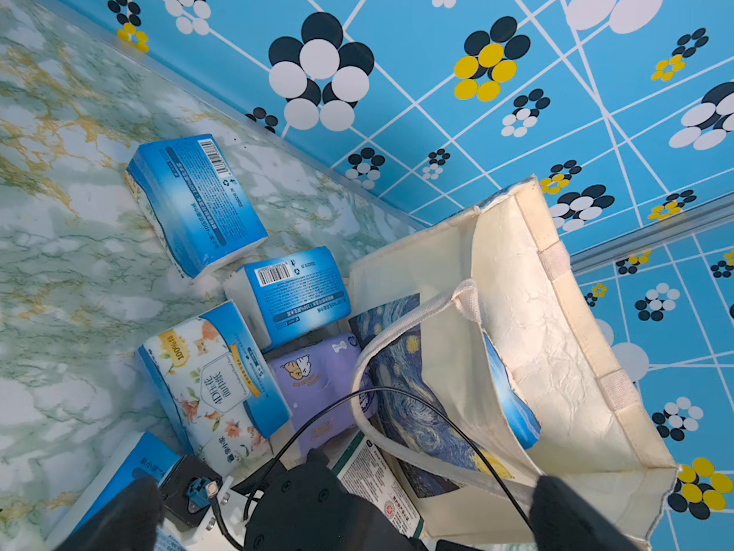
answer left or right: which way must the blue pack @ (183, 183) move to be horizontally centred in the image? right
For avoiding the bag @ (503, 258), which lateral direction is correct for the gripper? left
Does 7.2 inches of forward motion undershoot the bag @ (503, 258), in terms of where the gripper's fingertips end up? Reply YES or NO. YES
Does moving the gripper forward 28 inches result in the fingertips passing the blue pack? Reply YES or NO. YES
